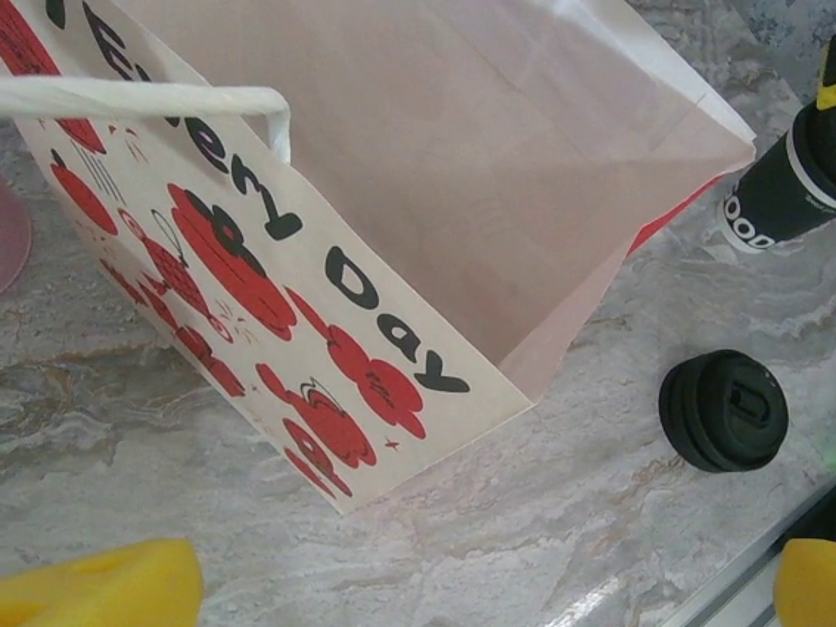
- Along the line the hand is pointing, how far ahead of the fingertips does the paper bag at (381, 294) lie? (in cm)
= 4.7
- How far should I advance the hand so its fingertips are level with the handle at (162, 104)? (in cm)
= 3.5
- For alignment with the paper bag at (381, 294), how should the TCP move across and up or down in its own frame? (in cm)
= 2.2 left, 3.1 up
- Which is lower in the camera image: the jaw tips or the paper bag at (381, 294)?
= the jaw tips
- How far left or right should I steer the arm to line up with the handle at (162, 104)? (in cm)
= 5.4 left
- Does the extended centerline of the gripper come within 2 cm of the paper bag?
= no
